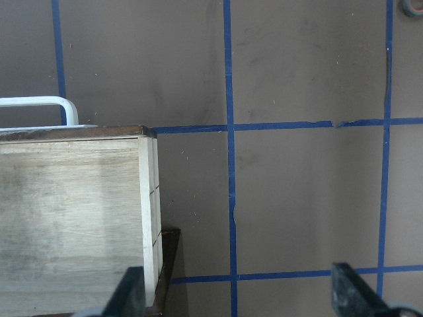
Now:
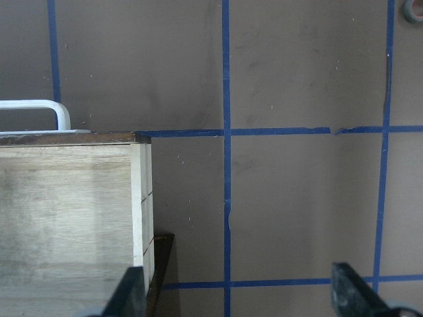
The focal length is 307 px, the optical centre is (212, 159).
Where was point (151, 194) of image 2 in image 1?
[158, 188]
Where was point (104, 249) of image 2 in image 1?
[113, 243]
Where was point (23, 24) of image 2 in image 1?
[28, 24]
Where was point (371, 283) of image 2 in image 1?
[375, 274]
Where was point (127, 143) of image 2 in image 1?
[134, 137]
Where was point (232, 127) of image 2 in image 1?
[235, 122]
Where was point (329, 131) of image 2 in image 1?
[331, 125]
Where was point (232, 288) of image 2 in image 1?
[238, 282]
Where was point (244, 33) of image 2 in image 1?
[245, 29]
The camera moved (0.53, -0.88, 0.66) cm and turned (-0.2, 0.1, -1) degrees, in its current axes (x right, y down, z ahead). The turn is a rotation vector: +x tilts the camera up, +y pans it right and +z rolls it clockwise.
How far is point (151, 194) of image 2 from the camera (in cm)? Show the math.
Match in image 1: (158, 188)
Lens distortion: small
Without the rotation = (158, 188) rotated by (0.2, -0.1, 1) degrees = (157, 186)
Shift in y = 186 − 194 = -8 px, too small to triangulate
Depth ≈ 34.4 cm
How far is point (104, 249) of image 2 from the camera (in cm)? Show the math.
Match in image 1: (113, 243)
Lens distortion: small
Without the rotation = (113, 243) rotated by (0.2, -0.1, 1) degrees = (111, 240)
Shift in y = 240 − 249 = -9 px, too small to triangulate
Depth ≈ 34.0 cm
